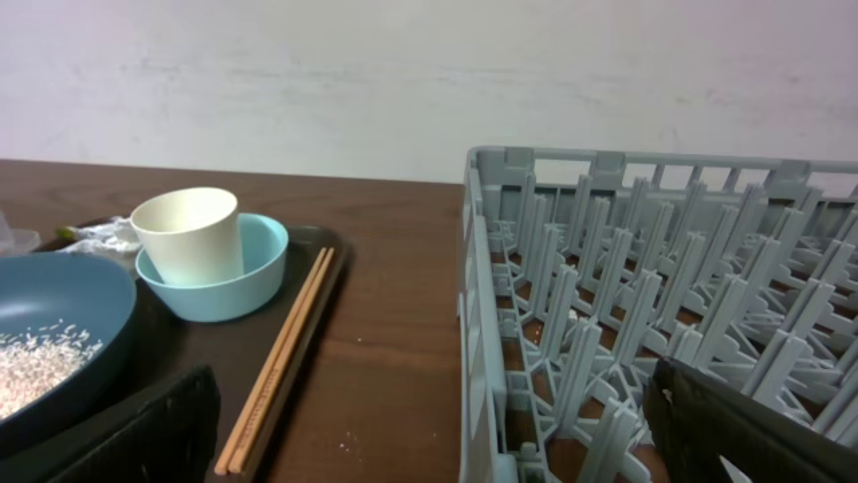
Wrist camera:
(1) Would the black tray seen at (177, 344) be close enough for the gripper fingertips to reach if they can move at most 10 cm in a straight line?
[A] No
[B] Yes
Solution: A
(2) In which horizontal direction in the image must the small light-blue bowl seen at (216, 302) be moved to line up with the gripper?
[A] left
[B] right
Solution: B
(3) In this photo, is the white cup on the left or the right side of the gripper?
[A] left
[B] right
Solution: A
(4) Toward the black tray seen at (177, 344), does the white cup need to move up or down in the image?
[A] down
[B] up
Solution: A
